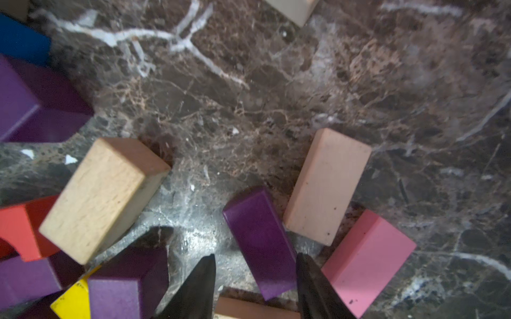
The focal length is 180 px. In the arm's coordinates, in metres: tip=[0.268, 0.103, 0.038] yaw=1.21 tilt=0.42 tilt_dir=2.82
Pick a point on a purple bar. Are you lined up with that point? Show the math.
Purple bar: pixel (260, 237)
Where the gripper would land: (254, 258)
Offset right in the picture ~ 0.002 m
Offset up in the picture ~ 0.011 m
Picture right, in the arm's axes = (cos(yaw), sin(yaw)) = (cos(1.21), sin(1.21)) = (0.353, 0.936)
Picture up, in the arm's axes = (-sin(yaw), cos(yaw)) = (-0.936, 0.353)
Move = offset right * picture right + offset up * picture up = 0.002 * (0.353, 0.936) + 0.011 * (-0.936, 0.353) = (-0.010, 0.006) m
Target = tip + move = (0.268, 0.103) + (-0.010, 0.006) = (0.258, 0.109) m
Distance to move = sqrt((-0.010)**2 + 0.006**2) = 0.012 m
Lined up (within 0.02 m)? 0.012 < 0.02, so yes
